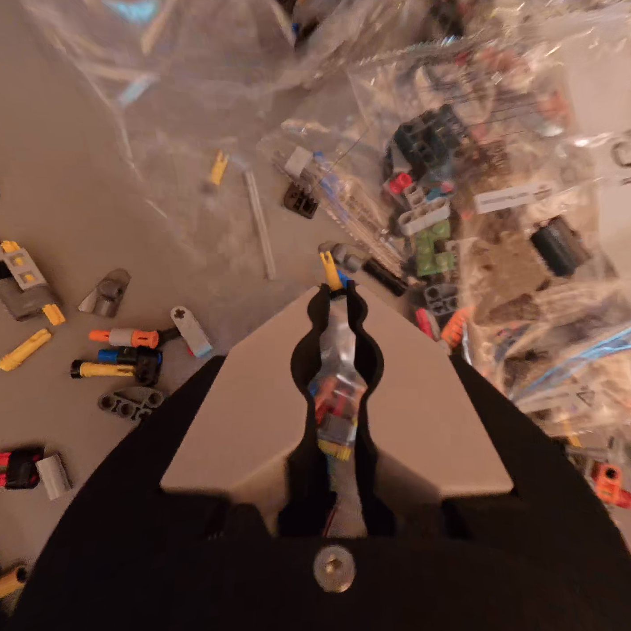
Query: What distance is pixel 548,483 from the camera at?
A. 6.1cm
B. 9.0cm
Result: A.
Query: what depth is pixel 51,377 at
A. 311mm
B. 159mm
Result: B.
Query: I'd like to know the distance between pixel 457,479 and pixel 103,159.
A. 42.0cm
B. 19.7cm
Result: B.
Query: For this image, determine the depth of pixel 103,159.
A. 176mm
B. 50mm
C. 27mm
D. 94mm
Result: A.
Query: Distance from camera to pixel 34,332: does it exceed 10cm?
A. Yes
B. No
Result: A.
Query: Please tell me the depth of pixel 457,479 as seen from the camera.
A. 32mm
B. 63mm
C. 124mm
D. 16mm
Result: B.
